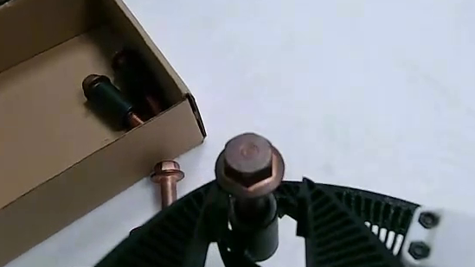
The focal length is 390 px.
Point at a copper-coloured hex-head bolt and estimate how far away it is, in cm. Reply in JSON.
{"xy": [250, 164], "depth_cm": 10.7}
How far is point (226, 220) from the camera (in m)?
0.126
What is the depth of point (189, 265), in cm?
9.5
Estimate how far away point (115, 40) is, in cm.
32.8
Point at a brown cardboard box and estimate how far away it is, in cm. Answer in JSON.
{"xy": [50, 160], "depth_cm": 27.0}
